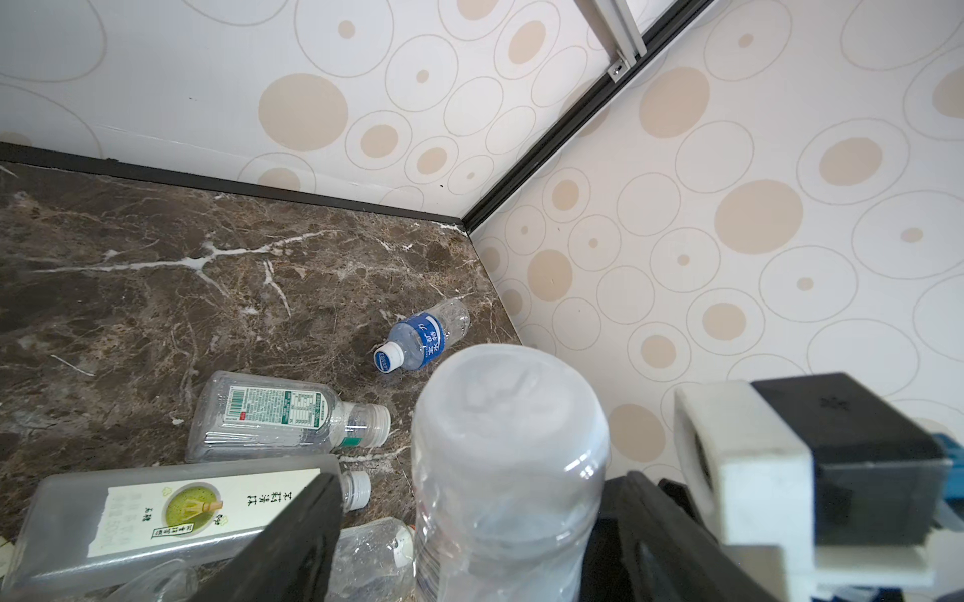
1. width of the blue-labelled bottle @ (423, 335)?
Roughly 5.9 centimetres.
2. What depth does the camera see the white-labelled bottle @ (259, 417) at?
Roughly 26.8 centimetres from the viewpoint.
